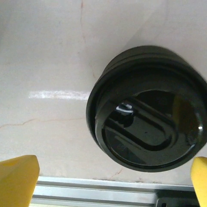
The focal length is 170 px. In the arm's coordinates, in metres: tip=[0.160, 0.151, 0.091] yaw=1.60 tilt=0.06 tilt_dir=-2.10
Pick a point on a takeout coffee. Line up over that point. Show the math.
Takeout coffee: pixel (150, 108)
Where the gripper would land: (117, 129)
Gap right in the image: about 0.022 m
Gap up in the image: about 0.019 m
Image right, in the arm's axes = (cos(yaw), sin(yaw)) = (cos(1.60), sin(1.60)) = (-0.029, 1.000)
Image up, in the arm's axes = (-sin(yaw), cos(yaw)) = (-1.000, -0.029)
Move = gap right * image right + gap up * image up = 0.022 * (-0.029, 1.000) + 0.019 * (-1.000, -0.029) = (-0.020, 0.021) m
Target = tip + move = (0.160, 0.151) + (-0.020, 0.021) = (0.140, 0.172) m
Length of the move = sqrt((-0.020)^2 + 0.021^2) = 0.029 m
Lined up to begin with (within 0.02 m)? 0.029 >= 0.02, so no
